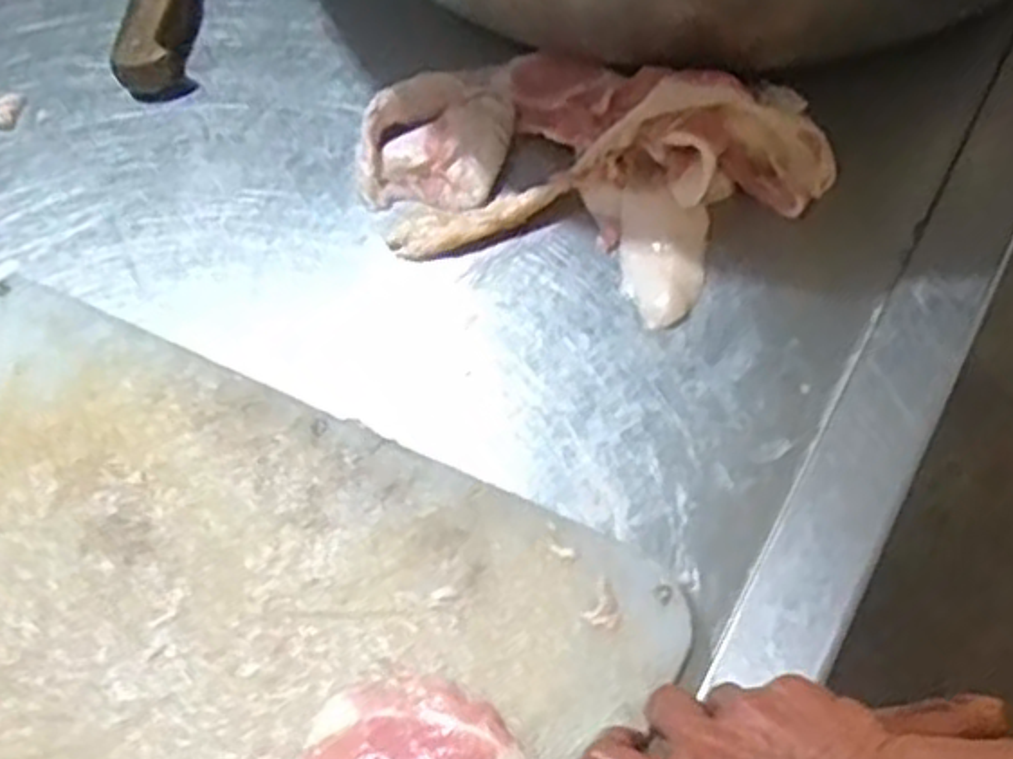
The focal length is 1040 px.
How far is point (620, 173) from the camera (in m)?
0.584
